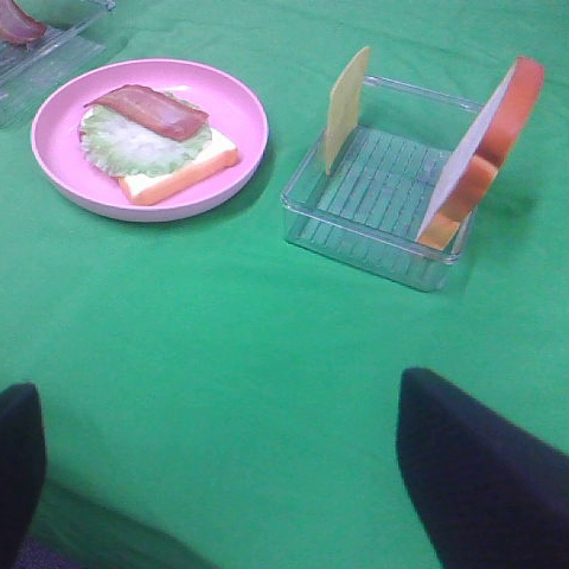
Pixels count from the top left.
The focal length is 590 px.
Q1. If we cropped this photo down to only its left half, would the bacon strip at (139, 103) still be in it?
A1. yes

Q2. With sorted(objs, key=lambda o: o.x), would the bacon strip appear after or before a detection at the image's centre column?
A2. before

